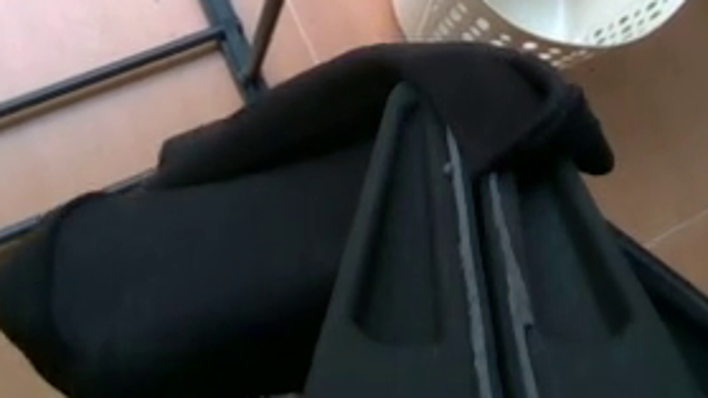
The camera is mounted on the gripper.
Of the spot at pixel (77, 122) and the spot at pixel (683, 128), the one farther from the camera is the spot at pixel (683, 128).
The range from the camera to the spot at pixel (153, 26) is 122 cm.
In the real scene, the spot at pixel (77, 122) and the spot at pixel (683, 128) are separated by 100 cm, point to point.
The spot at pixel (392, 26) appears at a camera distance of 134 cm.
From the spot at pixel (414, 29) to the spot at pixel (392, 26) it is 8 cm.
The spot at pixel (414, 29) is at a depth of 126 cm.
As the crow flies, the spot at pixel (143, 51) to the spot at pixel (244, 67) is 15 cm.
